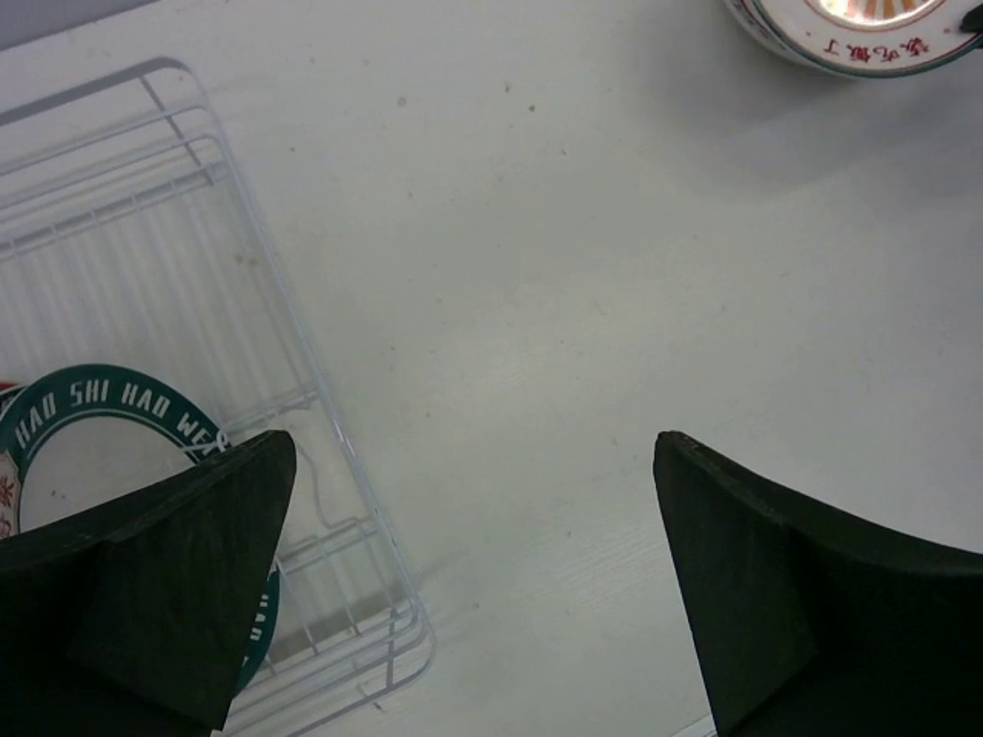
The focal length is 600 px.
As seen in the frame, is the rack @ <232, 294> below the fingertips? No.
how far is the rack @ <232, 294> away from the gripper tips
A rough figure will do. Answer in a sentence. The gap between the jaw tips and the rack @ <232, 294> is about 0.37 metres.
